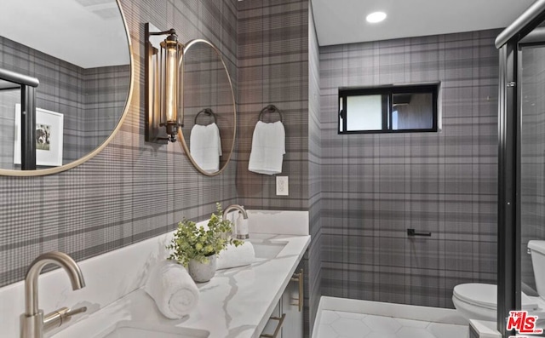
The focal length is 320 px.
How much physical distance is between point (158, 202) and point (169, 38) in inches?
25.5

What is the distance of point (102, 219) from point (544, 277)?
2.18m

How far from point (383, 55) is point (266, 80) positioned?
4.32 feet

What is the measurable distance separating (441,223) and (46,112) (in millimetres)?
2879

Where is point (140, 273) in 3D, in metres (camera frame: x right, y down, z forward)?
(-0.48, 0.39, 1.17)

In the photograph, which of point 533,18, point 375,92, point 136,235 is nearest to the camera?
point 136,235

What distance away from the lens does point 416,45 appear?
2.80 m

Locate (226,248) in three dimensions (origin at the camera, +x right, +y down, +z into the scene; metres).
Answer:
(-0.20, 0.34, 1.38)

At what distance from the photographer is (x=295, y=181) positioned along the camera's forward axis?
2.12 m

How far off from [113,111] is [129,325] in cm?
67

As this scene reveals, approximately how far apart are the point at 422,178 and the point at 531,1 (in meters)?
1.46

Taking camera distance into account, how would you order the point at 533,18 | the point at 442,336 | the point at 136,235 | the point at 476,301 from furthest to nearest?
the point at 442,336 > the point at 476,301 > the point at 533,18 > the point at 136,235

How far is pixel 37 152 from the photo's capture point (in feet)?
2.62

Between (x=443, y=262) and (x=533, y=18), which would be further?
(x=443, y=262)

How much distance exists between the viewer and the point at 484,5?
229 cm

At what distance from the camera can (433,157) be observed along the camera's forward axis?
2.78 meters

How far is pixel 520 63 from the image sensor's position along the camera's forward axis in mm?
1646

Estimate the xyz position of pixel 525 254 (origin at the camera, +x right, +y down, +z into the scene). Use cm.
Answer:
(131, 44, 165)

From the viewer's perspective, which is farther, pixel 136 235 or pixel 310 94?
pixel 310 94

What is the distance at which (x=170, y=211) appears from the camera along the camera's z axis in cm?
140

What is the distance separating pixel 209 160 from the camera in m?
1.76

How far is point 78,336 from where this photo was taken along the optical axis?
83 centimetres

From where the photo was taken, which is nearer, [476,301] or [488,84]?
[476,301]
